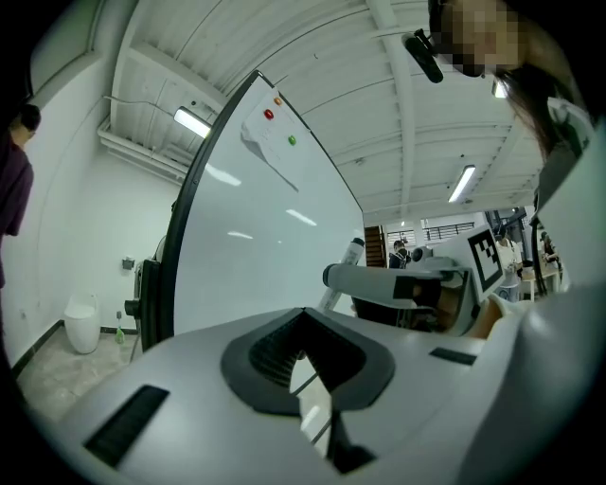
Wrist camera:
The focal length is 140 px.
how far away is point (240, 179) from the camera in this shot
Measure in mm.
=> 235
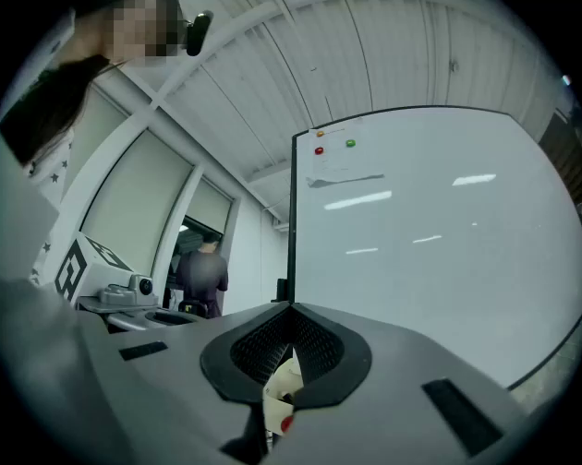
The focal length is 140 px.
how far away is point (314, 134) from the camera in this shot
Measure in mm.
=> 472
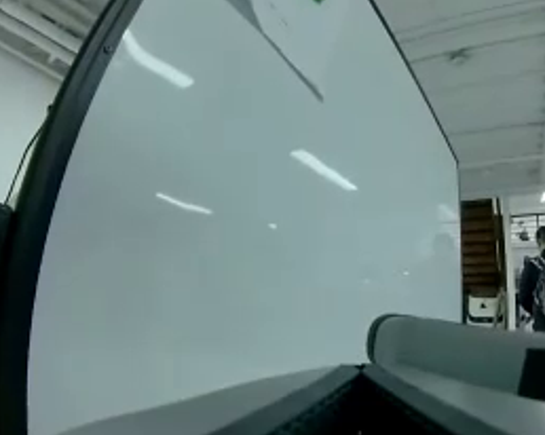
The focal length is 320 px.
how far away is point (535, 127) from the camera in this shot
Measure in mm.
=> 2478
